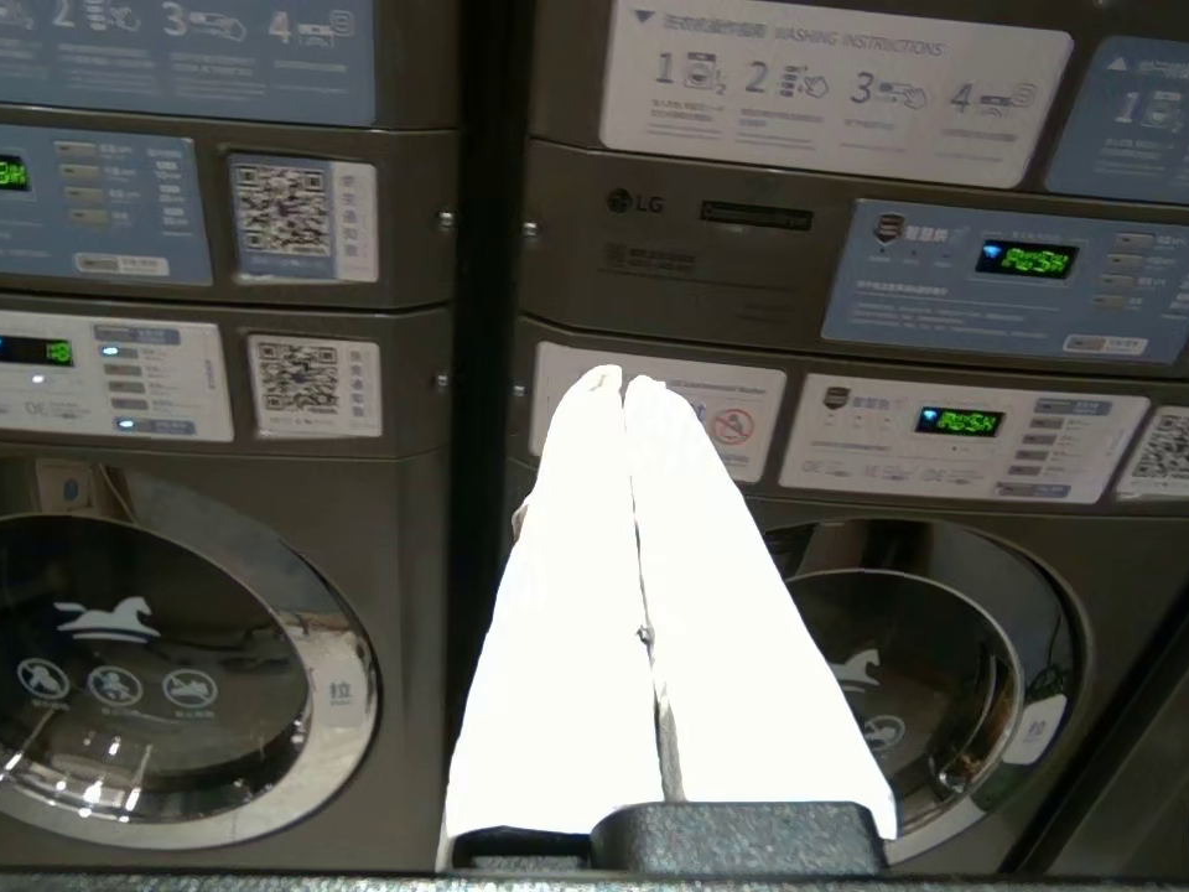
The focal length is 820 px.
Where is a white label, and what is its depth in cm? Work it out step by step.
Position in the image: (787, 84)
Opposite edges: (607, 66), (1047, 111)
Apparent span = sqrt((1047 - 607)^2 + (111 - 66)^2) = 442 px
True span ≈ 28.4 cm
Distance from the camera = focal length * true span / apparent span = 820 * 28.4 / 442 = 52.7 cm
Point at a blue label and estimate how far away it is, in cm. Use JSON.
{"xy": [264, 60], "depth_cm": 52.2}
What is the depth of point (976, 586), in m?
0.758
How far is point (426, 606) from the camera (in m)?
0.796
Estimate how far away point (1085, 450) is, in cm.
66.8
